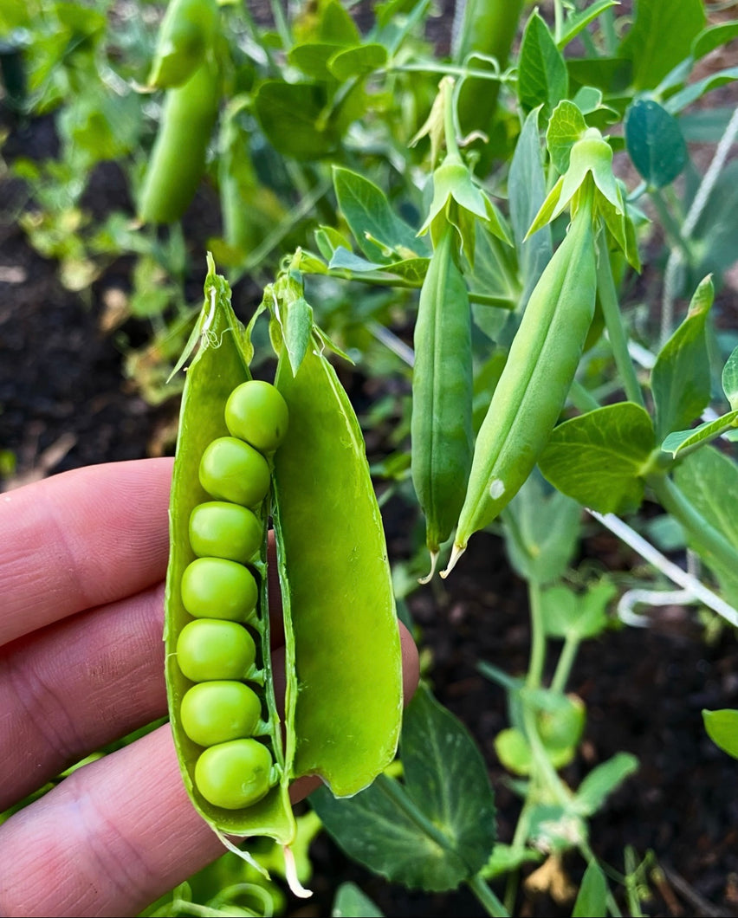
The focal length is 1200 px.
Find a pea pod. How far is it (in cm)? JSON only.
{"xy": [237, 585], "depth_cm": 16.6}
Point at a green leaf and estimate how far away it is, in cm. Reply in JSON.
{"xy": [420, 807], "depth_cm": 20.3}
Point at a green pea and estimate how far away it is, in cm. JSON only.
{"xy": [219, 713], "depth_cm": 16.1}
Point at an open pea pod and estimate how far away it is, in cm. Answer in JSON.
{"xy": [187, 494], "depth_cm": 17.0}
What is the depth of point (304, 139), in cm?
20.9
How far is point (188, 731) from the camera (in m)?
0.16
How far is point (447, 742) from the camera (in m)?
0.20
